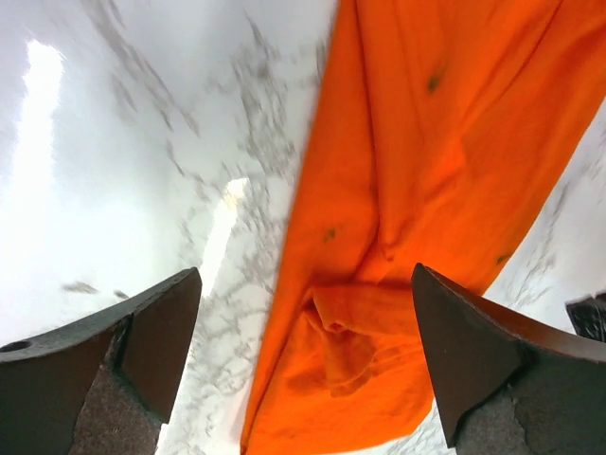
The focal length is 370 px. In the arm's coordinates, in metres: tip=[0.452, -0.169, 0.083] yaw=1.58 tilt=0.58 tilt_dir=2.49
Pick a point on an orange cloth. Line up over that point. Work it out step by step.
Orange cloth: at (457, 106)
Where the gripper would land: (260, 217)
Offset right in the picture ≈ 0.109 m
Offset up in the picture ≈ 0.056 m
Picture right, in the arm's axes = (cos(yaw), sin(yaw)) = (cos(1.58), sin(1.58)) = (-0.009, 1.000)
Picture up, in the arm's axes = (-sin(yaw), cos(yaw)) = (-1.000, -0.009)
Move = offset right × picture right + offset up × picture up = 0.109 × (-0.009, 1.000) + 0.056 × (-1.000, -0.009) = (-0.057, 0.108) m
New position = tip + move = (0.452, -0.169) + (-0.057, 0.108) = (0.395, -0.061) m
Length of the move = √((-0.057)² + 0.108²) = 0.122 m
Lined up before the move (within 0.02 m)? 0.122 ≥ 0.02, so no
